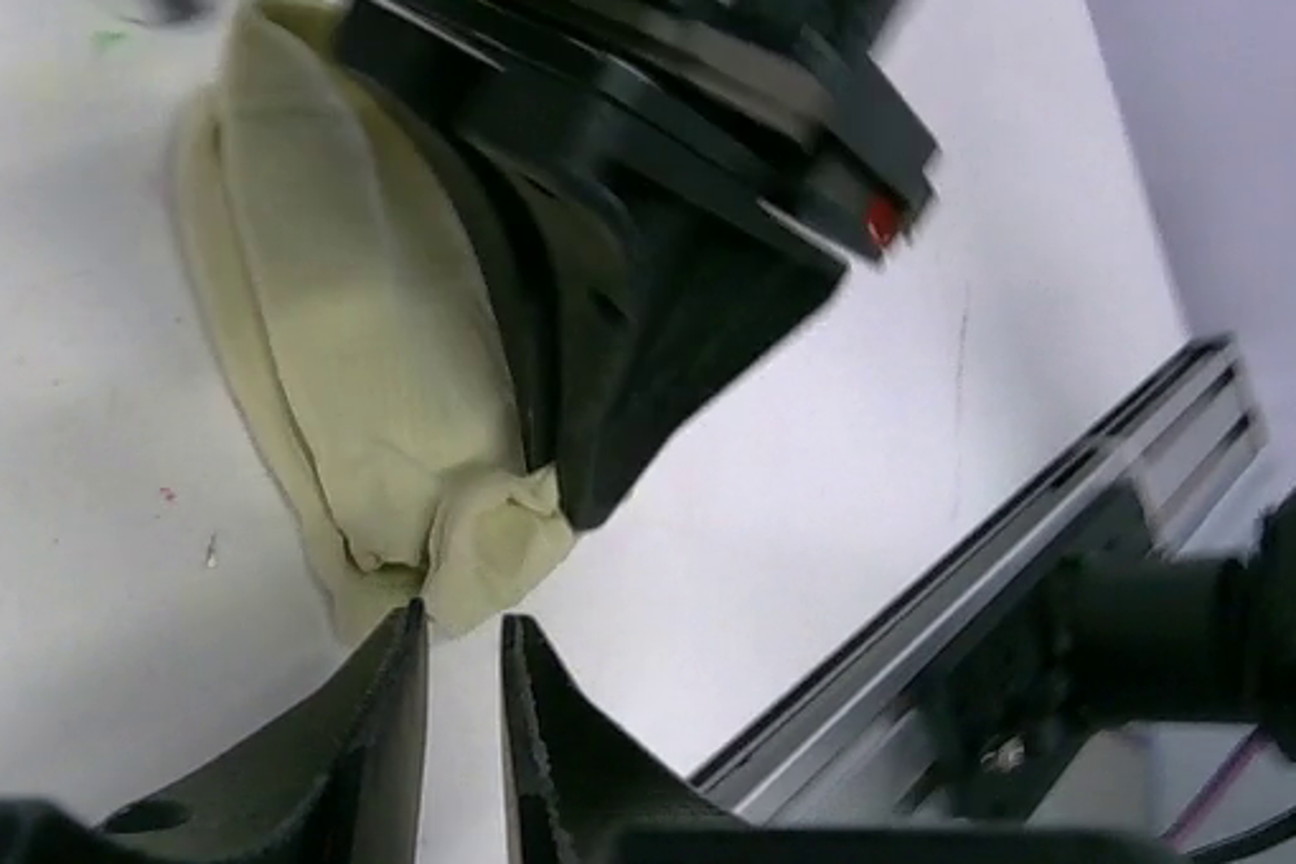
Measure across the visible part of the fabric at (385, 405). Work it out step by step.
Physical size ~ 13.3 cm
Edges: (233, 25), (474, 627)
Size in the image = sqrt((474 - 233)**2 + (627 - 25)**2) = 648 px
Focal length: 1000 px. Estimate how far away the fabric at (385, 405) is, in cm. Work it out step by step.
Depth = focal length * physical size / size in the image = 1000 * 13.3 / 648 = 20.5 cm
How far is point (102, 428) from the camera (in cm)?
19.3
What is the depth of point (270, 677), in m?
0.21
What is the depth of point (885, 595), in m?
0.34
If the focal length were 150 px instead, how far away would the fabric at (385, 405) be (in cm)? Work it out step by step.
Depth = focal length * physical size / size in the image = 150 * 13.3 / 648 = 3.1 cm
